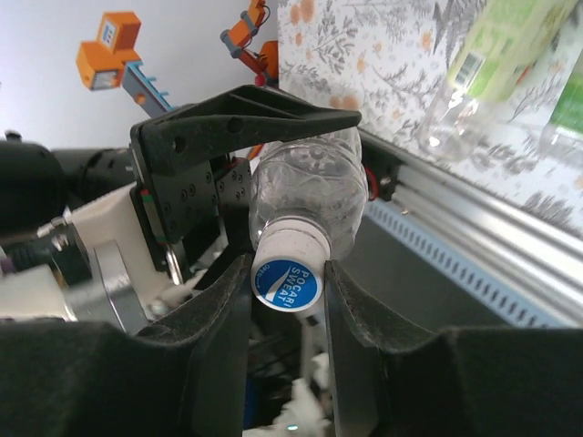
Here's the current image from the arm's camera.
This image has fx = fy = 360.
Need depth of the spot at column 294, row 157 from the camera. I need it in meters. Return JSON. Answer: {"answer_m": 0.18}
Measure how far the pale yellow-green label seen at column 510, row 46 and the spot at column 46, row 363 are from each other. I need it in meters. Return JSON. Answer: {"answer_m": 0.34}
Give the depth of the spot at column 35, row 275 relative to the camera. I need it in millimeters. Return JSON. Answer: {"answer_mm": 124}
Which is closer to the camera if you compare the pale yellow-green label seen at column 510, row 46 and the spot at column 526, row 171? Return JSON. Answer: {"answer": "pale yellow-green label seen at column 510, row 46"}
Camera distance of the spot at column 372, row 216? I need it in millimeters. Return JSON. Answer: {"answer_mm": 576}
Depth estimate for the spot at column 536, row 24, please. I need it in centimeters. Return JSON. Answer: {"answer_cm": 26}
